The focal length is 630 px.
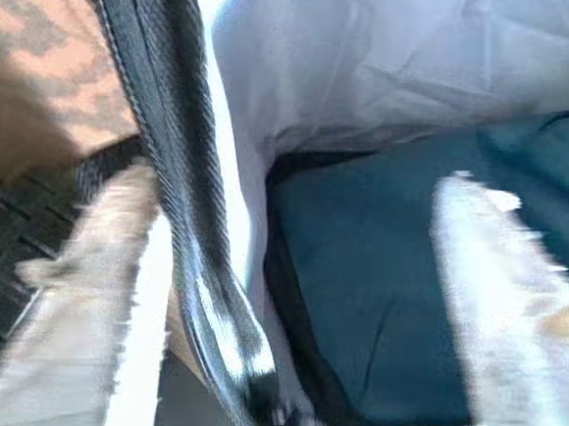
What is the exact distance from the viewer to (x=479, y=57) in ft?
0.783

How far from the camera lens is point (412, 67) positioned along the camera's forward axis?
240 millimetres

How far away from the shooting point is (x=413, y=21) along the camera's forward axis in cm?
23.1

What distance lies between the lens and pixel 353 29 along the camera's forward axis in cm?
23.6

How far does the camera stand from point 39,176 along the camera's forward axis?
0.382 meters

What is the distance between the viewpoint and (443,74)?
0.788 feet

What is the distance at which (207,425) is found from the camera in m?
0.433

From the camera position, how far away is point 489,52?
23.9 cm

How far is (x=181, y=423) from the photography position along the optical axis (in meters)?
0.416
